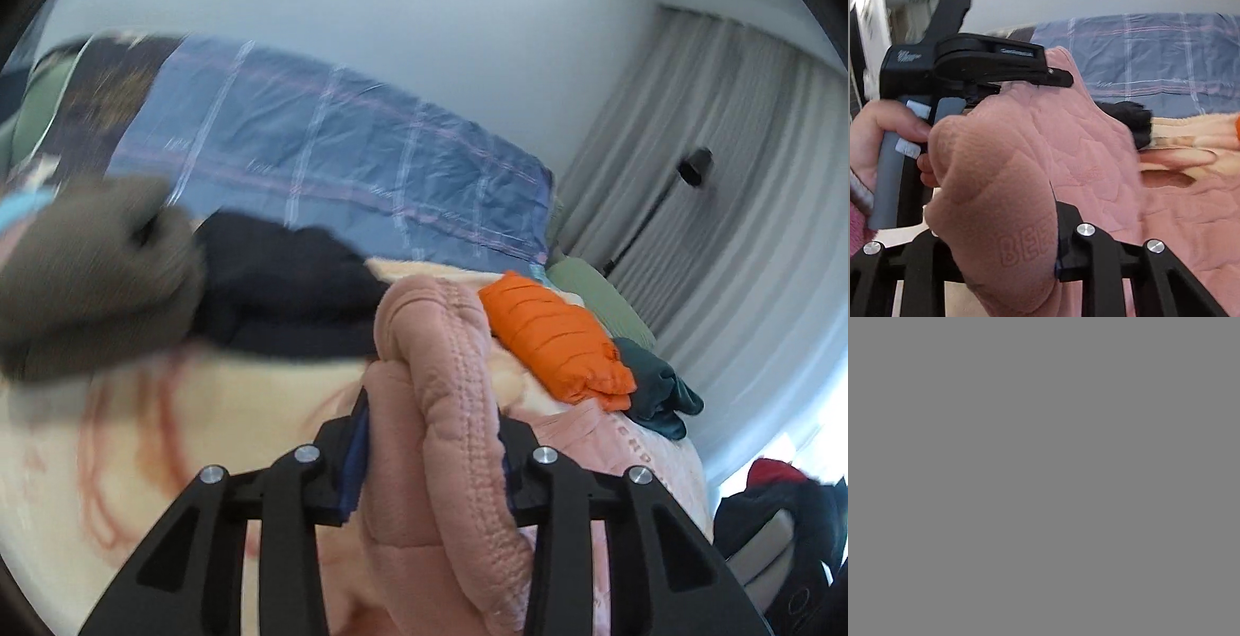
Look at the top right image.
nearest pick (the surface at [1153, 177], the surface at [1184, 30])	surface at [1153, 177]
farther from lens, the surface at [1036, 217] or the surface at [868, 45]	surface at [868, 45]
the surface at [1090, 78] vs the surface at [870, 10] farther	surface at [870, 10]
